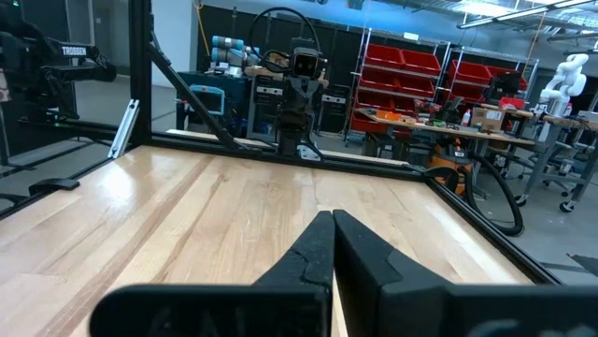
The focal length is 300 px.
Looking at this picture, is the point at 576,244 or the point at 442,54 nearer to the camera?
the point at 576,244

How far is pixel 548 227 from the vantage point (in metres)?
2.75

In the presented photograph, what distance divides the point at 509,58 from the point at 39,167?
5631mm

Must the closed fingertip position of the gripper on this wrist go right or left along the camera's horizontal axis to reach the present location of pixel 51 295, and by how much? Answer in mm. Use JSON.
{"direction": "left", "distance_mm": 245}

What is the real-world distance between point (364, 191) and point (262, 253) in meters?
0.32

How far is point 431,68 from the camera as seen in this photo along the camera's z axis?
3.52 m

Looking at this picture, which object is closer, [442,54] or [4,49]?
[4,49]

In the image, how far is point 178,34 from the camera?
13.757ft

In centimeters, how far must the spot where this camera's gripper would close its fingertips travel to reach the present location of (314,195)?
48.5

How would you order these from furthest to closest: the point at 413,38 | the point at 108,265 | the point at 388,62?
the point at 413,38 > the point at 388,62 > the point at 108,265

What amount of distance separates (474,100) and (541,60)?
1.70 meters

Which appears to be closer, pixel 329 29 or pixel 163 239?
pixel 163 239

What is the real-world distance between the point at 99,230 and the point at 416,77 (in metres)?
3.81

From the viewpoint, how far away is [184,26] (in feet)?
13.69

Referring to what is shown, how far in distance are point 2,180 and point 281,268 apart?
302.4cm

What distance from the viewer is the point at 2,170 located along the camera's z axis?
2312 mm

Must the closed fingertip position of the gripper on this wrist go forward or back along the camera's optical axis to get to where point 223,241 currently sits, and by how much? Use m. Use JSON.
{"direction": "forward", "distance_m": 0.294}

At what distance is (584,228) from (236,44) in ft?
11.89

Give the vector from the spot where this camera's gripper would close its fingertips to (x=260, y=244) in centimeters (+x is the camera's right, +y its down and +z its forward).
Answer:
(-6.5, 8.2, 30.2)

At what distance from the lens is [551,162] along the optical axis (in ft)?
10.88

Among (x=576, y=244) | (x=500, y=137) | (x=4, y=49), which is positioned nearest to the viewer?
(x=4, y=49)

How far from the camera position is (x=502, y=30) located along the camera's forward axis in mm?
4255

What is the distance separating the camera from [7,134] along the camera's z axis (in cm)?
238.3

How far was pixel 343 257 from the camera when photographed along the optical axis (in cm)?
8.4

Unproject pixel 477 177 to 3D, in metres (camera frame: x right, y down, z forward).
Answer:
(1.981, 0.078, 3.354)

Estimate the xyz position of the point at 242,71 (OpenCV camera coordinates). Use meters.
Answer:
(-0.503, -0.857, 2.627)

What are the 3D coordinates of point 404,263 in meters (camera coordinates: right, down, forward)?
(0.023, 0.020, 0.066)
